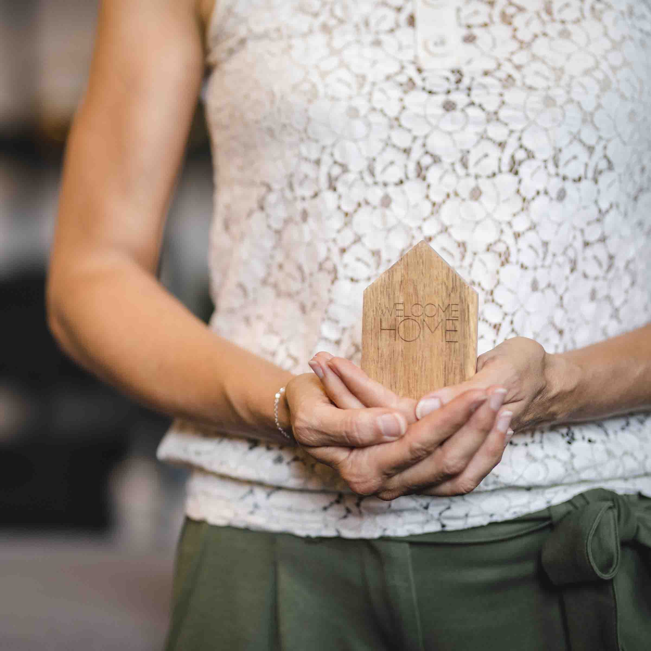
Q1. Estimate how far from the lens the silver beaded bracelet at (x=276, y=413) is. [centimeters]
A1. Depth: 85.4 cm.

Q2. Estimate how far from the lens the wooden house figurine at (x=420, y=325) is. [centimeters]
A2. Depth: 80.1 cm.

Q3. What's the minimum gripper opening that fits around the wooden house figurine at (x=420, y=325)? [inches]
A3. I'd put it at 3.1 in.

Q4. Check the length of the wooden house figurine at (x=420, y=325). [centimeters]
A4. Probably 11.0 cm.

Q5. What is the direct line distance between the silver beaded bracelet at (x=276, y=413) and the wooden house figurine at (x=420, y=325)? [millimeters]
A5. Estimated: 132 mm.

